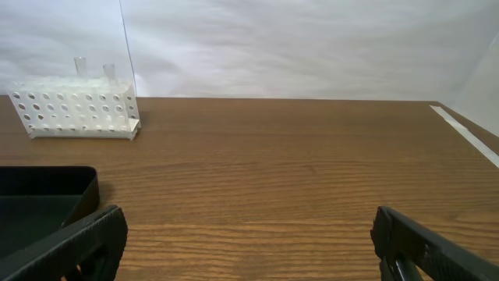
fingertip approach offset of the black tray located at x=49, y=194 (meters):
0.15
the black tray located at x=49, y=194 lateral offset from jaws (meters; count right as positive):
-0.27
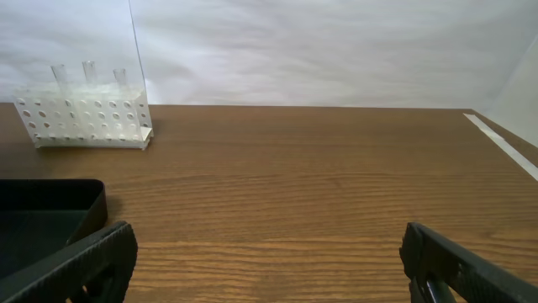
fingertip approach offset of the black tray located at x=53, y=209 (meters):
0.15
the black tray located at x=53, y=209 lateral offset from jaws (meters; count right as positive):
-0.27
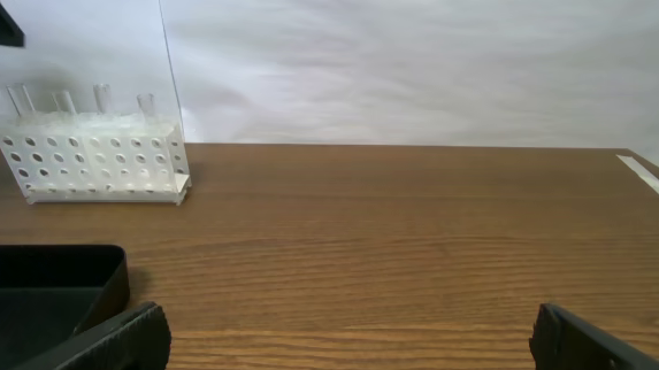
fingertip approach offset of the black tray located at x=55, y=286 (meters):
0.15
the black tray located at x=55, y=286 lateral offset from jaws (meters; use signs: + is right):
-0.27
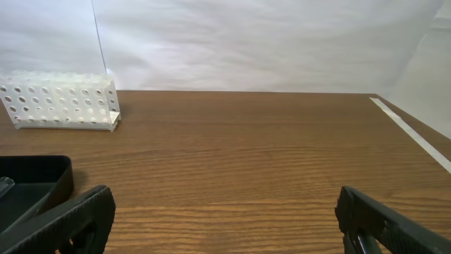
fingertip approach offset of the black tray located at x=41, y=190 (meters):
0.12
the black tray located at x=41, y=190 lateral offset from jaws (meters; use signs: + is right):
-0.25
